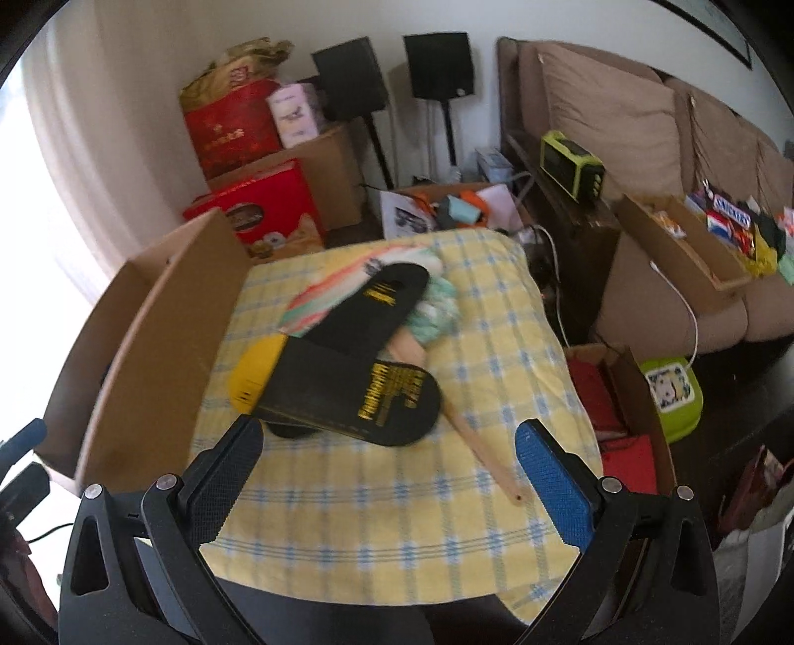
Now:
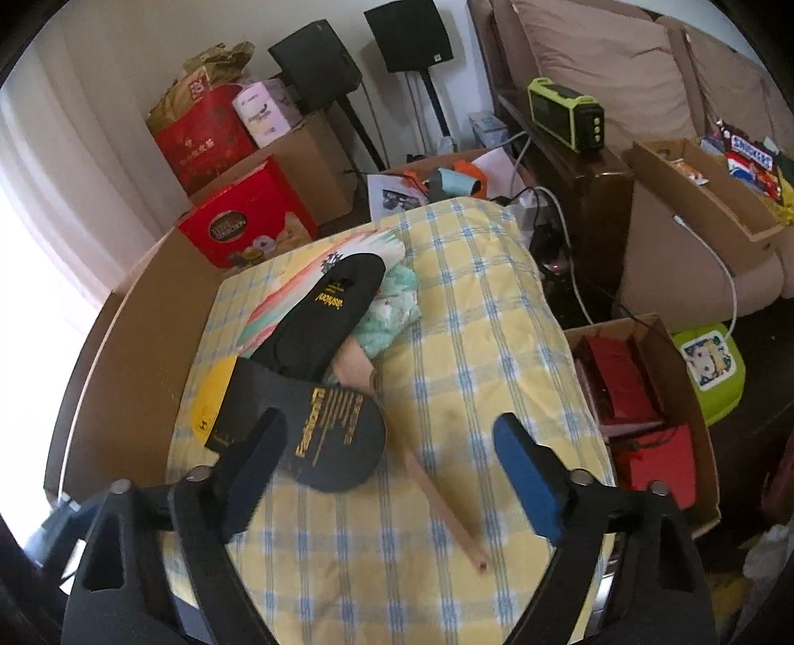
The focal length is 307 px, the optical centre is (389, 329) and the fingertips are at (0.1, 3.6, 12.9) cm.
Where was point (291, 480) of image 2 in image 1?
[350, 441]
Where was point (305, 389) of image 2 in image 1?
[364, 365]
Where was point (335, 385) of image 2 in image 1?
[394, 363]
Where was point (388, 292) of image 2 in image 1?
[432, 296]
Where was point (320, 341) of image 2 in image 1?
[375, 328]
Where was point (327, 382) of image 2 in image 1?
[384, 360]
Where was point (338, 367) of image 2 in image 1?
[393, 350]
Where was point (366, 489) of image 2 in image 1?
[421, 444]
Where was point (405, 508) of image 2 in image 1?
[454, 458]
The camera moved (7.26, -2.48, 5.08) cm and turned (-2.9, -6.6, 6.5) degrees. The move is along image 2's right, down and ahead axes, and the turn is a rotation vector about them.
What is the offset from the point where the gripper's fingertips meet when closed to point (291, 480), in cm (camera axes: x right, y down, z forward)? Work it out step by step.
In image 1: (350, 441)
Lens distortion: too large to triangulate
Depth by eye ~ 18.7 cm
Right of the camera ~ -6.8 cm
Down from the camera ~ 10.5 cm
From the fingertips = (right, down, depth) - fingertips = (-6.8, 10.5, 18.7) - (0.1, 3.6, 12.9) = (-6.9, 6.9, 5.8) cm
Would the fingertips close on that exact spot? no
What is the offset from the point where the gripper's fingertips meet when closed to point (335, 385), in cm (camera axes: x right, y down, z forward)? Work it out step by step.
In image 1: (394, 363)
Lens distortion: small
Without the rotation = (394, 363) rotated by (2.9, 6.6, -6.5) degrees = (432, 345)
Parallax in x = 432 - 335 = 97 px
Pixels from centre = 432 - 389 = 43 px
Depth = (focal length * move right - pixels from centre * move ahead) / parallax = (307 * 7.26 - 43 * 5.08) / 97 = (2228.82 - 218.44) / 97 = 2010.38 / 97 = 20.7 cm
Right of the camera = (x - centre x) * depth / focal length = (335 - 389) * 20.7 / 307 = -3.6 cm
Down from the camera = (y - centre y) * depth / focal length = (385 - 329) * 20.7 / 307 = 3.8 cm
From the fingertips = (right, down, depth) - fingertips = (-3.6, 3.8, 20.7) - (0.1, 3.6, 12.9) = (-3.7, 0.2, 7.8) cm
Would the fingertips close on that exact spot? no
